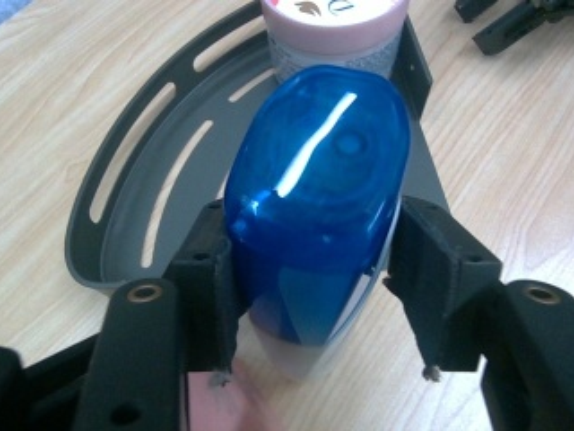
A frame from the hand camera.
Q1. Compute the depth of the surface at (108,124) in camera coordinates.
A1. The camera is 296mm from the surface at (108,124).

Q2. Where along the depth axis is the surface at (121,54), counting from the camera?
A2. 328mm or so.

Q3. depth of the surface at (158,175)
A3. 270mm from the camera.

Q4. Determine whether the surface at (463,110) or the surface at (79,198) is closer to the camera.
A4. The closer one is the surface at (79,198).

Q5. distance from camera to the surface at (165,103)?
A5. About 282mm.

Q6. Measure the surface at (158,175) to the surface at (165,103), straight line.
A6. Just about 55mm.

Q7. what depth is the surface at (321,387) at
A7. It's roughly 208mm from the lens.

